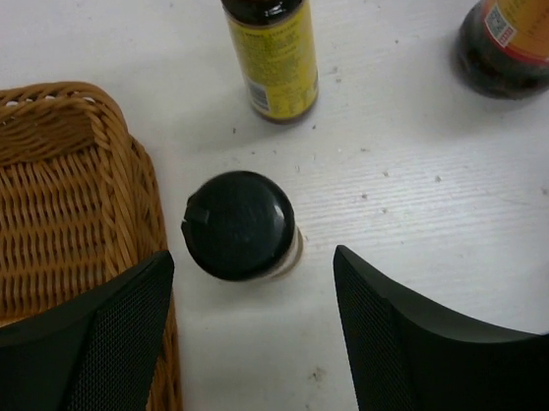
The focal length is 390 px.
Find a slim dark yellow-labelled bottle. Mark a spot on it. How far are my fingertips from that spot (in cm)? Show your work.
Where the fingertips would meet: at (252, 257), depth ~ 14.9 cm
Slim dark yellow-labelled bottle: at (269, 42), depth ~ 16.8 cm
Ahead = object depth - fingertip depth = 16.8 - 14.9 = 1.9 cm
Right of the fingertips ~ 0.7 cm
Down from the fingertips ~ -9.1 cm
Distance = sqrt(ahead**2 + right**2 + down**2) = sqrt(1.9**2 + 0.7**2 + (-9.1)**2) = 9.3 cm
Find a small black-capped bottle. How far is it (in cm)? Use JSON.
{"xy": [241, 225], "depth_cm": 13.9}
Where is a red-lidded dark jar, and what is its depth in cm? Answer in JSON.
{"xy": [525, 26], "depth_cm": 17.9}
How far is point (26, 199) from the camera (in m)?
0.260
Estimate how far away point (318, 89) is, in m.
0.254
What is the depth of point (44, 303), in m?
0.245
